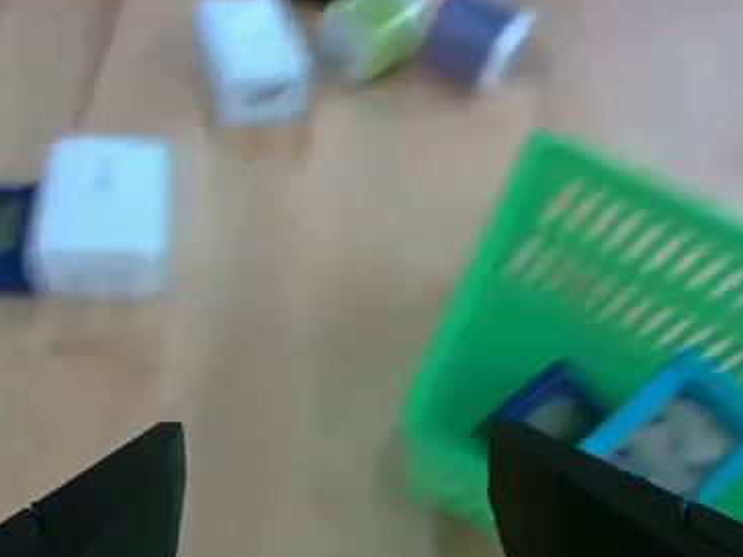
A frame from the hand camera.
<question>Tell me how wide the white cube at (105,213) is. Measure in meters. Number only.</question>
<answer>0.04</answer>
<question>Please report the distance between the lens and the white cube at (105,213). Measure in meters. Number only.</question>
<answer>0.20</answer>
